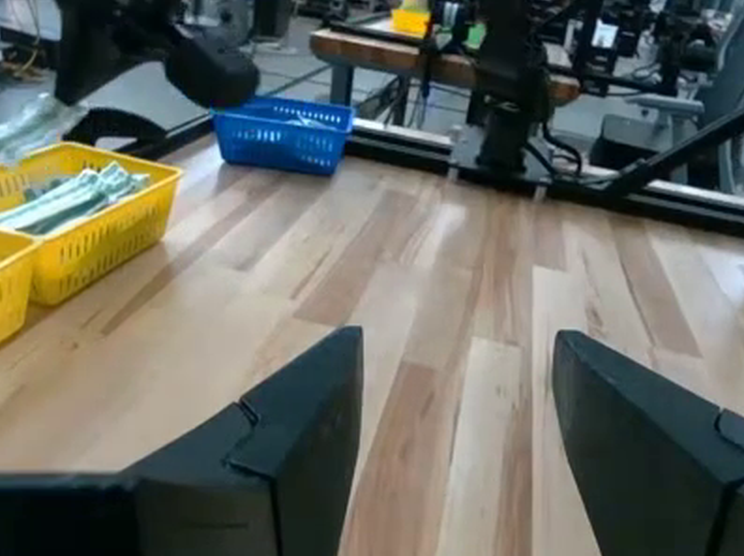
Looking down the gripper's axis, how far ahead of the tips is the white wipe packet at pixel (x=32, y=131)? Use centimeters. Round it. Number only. 33
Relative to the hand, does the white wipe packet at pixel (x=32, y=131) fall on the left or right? left
